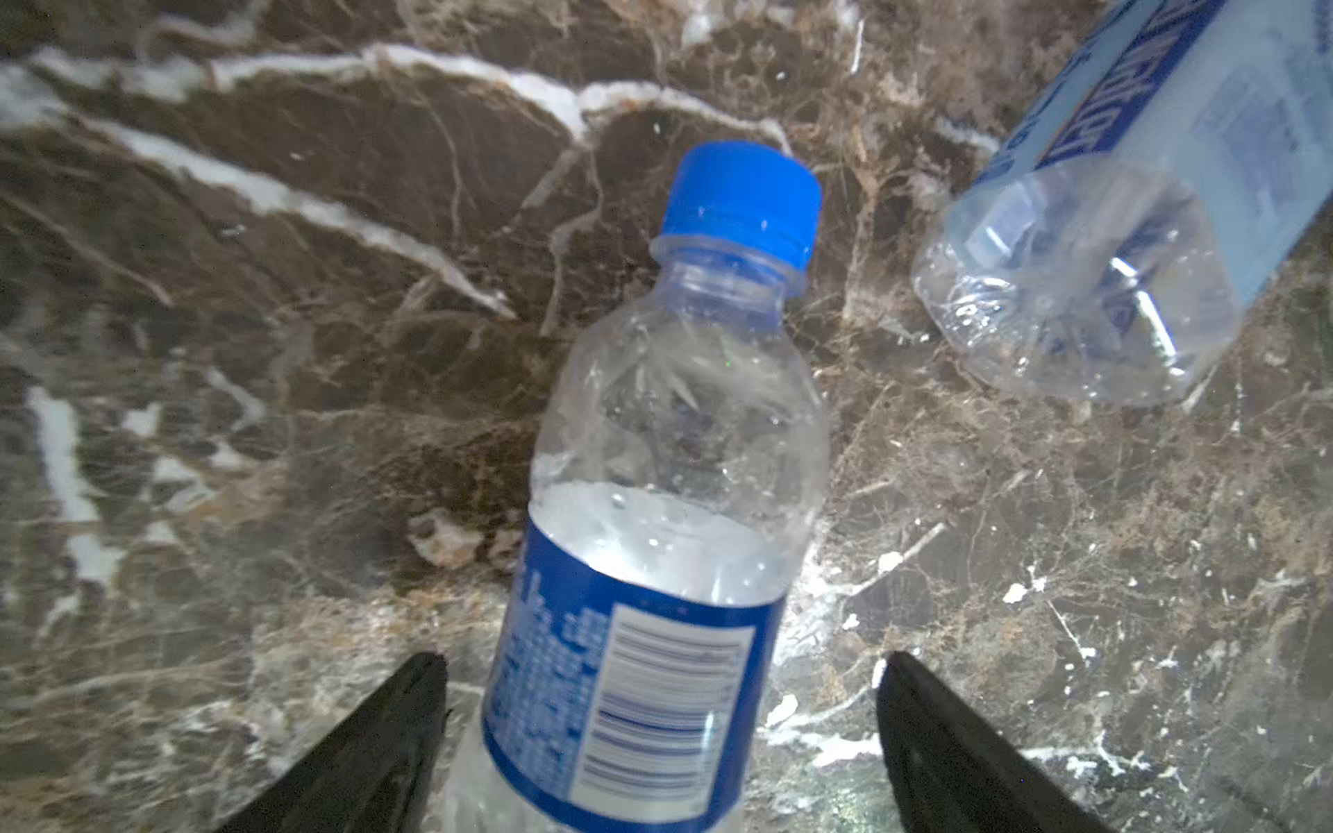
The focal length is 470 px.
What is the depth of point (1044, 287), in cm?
10.9
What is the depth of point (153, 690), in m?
0.10
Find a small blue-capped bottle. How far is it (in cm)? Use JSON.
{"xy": [622, 657], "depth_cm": 7.4}
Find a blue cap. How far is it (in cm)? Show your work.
Position in the image: (747, 198)
Edge pixels: (674, 179), (817, 219)
Size in the image = √((817 − 674)² + (219 − 179)²) = 148 px
Physical size ≈ 2.8 cm
Depth = focal length × physical size ÷ size in the image = 470 × 2.8 ÷ 148 = 8.9 cm
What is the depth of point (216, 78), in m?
0.09
